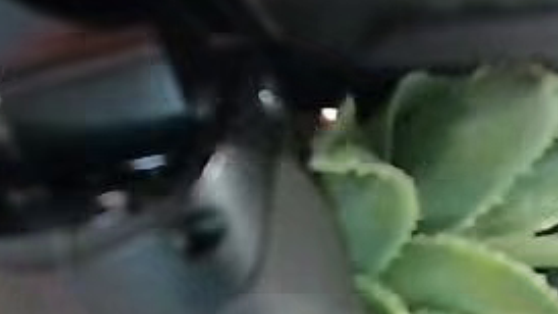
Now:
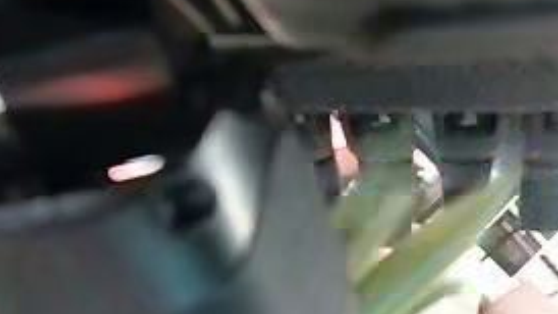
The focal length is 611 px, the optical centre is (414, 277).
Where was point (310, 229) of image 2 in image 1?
moved
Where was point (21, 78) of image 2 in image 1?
on the gripper
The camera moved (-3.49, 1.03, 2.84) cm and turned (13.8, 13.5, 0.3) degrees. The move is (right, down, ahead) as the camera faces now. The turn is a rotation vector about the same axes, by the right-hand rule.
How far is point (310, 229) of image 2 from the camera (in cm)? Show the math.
In image 1: it moved, so can't triangulate
Depth ~ 7.5 cm
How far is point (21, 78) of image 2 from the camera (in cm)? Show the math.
In image 1: it moves with the camera, so can't triangulate
Depth ~ 5.8 cm
